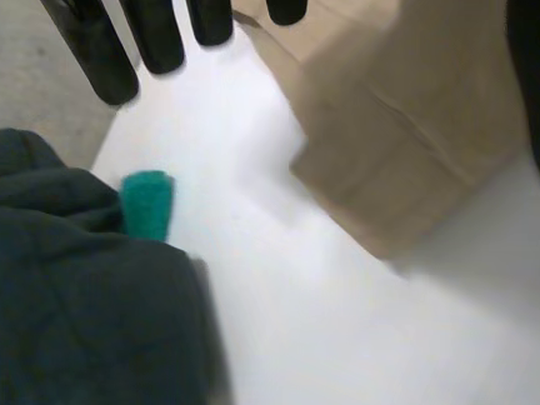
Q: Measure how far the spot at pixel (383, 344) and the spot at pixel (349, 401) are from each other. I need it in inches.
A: Roughly 0.9 inches.
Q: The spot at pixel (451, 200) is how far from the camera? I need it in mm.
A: The depth is 152 millimeters.
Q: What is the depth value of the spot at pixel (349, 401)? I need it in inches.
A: Its depth is about 6.5 inches.
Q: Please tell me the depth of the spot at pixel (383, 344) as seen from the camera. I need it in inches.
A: About 6.4 inches from the camera.
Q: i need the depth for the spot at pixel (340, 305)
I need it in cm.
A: Around 18.2 centimeters.
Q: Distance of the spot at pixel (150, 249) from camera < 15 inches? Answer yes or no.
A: Yes
